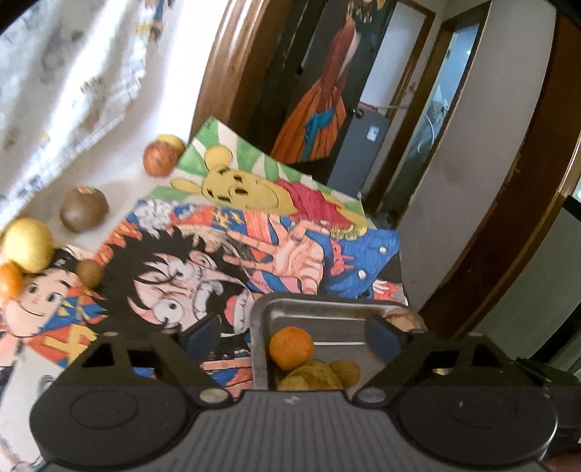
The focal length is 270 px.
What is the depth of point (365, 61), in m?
1.013
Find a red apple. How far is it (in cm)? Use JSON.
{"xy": [158, 158], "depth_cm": 38.0}
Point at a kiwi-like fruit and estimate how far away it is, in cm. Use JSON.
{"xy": [84, 208], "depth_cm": 23.1}
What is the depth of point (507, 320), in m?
0.566
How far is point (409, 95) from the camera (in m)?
1.859
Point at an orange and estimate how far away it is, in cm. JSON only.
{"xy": [291, 347], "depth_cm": 20.3}
